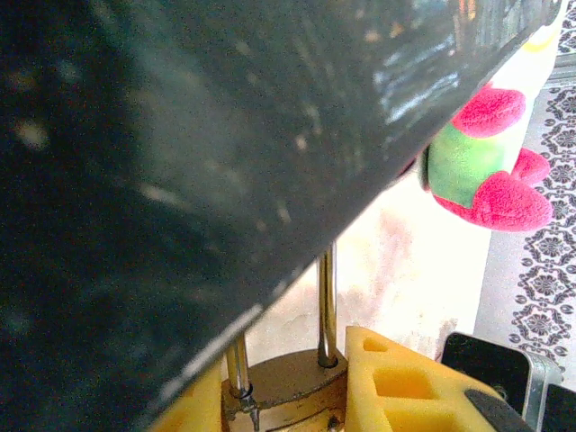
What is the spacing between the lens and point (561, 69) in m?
0.579

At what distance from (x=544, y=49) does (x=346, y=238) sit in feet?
0.515

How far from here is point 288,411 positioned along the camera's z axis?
71 mm

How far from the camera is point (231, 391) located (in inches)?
2.86

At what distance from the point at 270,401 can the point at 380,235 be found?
17.8 centimetres

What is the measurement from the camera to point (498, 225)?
23.1 centimetres

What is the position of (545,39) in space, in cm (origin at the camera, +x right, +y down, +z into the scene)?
(14.8, -10.1, 19.6)

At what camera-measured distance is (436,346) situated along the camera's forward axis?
0.368 metres

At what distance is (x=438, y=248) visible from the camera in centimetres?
33.5

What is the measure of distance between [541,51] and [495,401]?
8.69 inches

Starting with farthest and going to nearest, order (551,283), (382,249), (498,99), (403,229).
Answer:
(551,283) → (403,229) → (382,249) → (498,99)

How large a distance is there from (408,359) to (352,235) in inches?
5.37

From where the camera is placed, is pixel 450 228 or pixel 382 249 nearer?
pixel 382 249

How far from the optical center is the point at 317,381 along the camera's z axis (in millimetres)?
77

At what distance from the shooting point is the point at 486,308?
0.563 metres

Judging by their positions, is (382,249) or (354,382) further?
(382,249)

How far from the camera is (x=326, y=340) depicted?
83 millimetres

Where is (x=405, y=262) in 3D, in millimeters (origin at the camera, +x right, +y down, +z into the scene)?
(95, 33, 273)

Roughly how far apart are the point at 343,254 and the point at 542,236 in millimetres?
508

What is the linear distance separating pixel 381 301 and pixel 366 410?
0.200 m

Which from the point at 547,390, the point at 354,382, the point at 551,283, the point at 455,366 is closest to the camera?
the point at 354,382

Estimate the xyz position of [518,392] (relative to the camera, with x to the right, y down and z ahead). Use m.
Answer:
(0.095, 0.070, 0.140)

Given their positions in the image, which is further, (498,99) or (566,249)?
(566,249)
